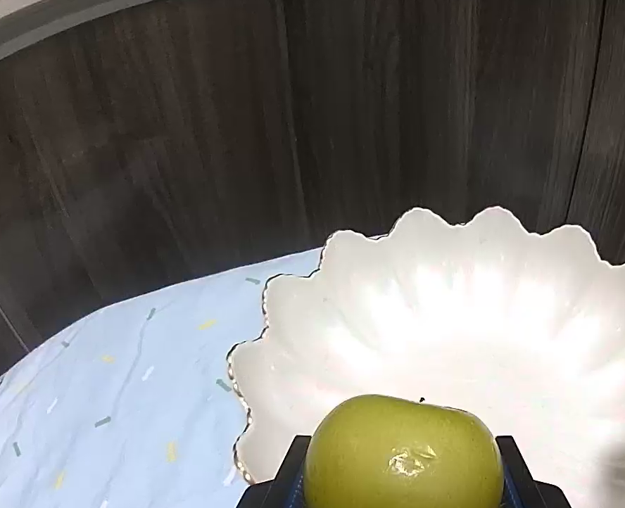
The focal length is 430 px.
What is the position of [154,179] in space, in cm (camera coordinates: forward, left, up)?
(47.5, 18.4, 9.1)

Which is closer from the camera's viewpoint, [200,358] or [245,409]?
[245,409]

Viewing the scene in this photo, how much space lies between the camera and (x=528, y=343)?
274 millimetres

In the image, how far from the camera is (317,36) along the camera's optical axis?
0.491 m

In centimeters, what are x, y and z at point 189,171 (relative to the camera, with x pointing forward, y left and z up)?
(50.9, 15.1, 10.3)

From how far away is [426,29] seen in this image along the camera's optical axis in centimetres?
38.9

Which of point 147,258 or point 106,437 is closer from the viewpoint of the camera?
point 106,437

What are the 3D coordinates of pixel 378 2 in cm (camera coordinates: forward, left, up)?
(41.0, -5.5, 27.6)

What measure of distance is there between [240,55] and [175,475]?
1.508 feet

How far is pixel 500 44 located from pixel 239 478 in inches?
16.11

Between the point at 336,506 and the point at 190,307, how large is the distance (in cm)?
31.5

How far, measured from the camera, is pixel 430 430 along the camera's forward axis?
0.256ft

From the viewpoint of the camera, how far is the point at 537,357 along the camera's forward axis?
264 millimetres

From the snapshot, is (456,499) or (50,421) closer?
(456,499)

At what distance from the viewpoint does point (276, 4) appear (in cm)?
49.8

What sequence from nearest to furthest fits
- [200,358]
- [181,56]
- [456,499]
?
[456,499] < [200,358] < [181,56]

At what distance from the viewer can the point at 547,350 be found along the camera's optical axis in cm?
26.6

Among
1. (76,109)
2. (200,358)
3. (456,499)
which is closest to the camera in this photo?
(456,499)

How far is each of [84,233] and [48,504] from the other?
0.929ft

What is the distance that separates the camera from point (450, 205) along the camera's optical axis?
47.9cm

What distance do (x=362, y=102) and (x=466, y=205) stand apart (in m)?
0.174

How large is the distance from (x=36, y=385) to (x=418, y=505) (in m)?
0.372

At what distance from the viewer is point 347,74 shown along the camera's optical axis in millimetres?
491
